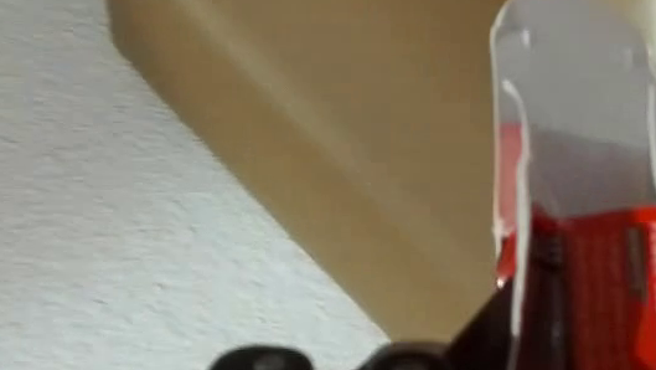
[request] Is the spot at pixel (644, 148) more distant from the camera than 200 millimeters?
[reply] No
[request] How far away from the viewer does the spot at pixel (269, 98) sit? Roughly is fine.
[reply] ~490 millimeters
[request] Between the spot at pixel (112, 205) and the spot at pixel (387, 297), what's closest to the camera?
[reply] The spot at pixel (387, 297)
[request] What is the depth value of the spot at pixel (233, 121)? Roughly is fine.
[reply] ~545 millimeters
